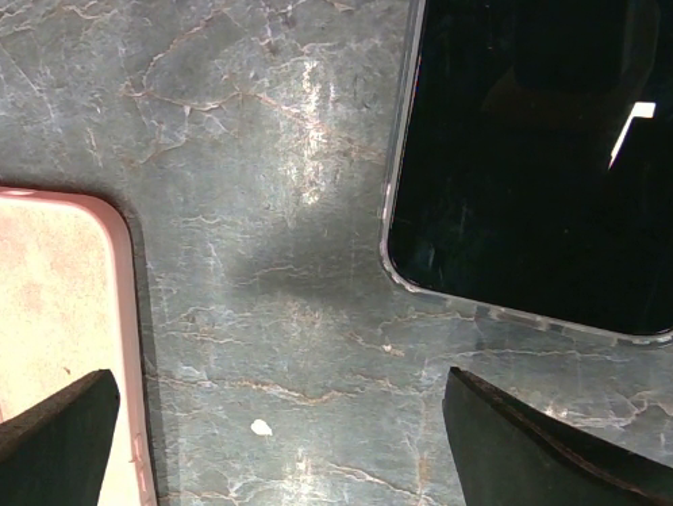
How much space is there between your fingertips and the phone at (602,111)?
94 mm.
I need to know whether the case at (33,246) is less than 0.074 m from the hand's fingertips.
No.
